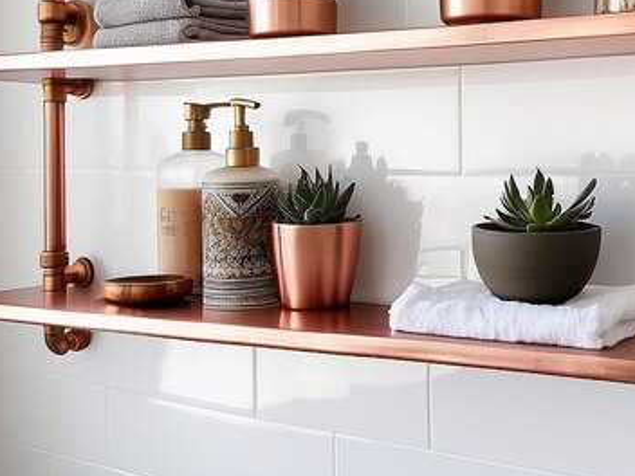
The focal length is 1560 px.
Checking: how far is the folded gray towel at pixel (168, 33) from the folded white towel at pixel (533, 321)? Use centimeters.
47.5 centimeters.
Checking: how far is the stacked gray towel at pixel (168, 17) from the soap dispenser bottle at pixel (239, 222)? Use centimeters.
21.3 centimeters.
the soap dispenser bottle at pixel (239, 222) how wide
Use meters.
0.070 meters.
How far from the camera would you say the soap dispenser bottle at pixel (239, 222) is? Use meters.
1.495 meters.
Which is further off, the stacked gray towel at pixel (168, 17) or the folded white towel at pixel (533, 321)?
The stacked gray towel.
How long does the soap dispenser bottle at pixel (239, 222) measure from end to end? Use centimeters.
20.1 centimeters.
